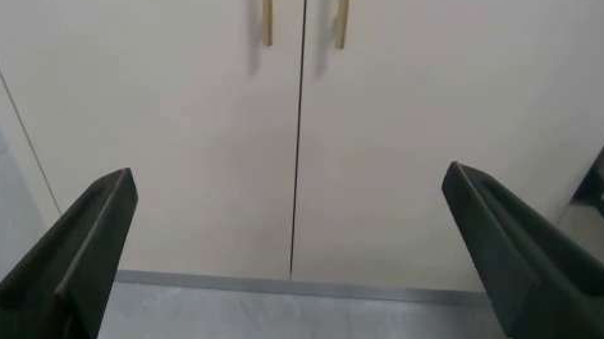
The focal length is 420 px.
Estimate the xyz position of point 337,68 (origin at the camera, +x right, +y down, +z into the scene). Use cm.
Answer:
(4.2, -12.6, 54.1)

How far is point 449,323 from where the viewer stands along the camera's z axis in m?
0.893

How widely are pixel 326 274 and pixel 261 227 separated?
173 millimetres

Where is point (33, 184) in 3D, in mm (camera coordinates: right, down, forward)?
(-459, 25, 667)

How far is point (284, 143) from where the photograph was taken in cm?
61.2

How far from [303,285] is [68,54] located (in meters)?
0.635

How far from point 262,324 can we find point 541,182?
0.575 m

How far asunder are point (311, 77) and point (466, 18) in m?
0.187

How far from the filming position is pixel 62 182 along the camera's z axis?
0.663 m

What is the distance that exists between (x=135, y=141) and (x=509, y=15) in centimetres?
51.2

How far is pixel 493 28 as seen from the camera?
0.509 meters

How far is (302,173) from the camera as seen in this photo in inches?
25.40

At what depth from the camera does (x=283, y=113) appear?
22.85 inches

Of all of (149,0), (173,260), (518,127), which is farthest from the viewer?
(173,260)

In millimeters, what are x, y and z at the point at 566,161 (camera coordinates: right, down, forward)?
(369, -9, 621)

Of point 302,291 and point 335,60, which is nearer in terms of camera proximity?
point 335,60

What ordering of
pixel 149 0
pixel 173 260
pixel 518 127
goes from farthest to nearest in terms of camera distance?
pixel 173 260
pixel 518 127
pixel 149 0

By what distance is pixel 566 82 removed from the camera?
549 mm

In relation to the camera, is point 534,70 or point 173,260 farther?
point 173,260

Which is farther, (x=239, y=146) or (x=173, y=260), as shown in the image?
(x=173, y=260)

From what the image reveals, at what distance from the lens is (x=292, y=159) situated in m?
0.630

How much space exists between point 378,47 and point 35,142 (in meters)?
0.526

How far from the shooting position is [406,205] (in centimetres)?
68.1
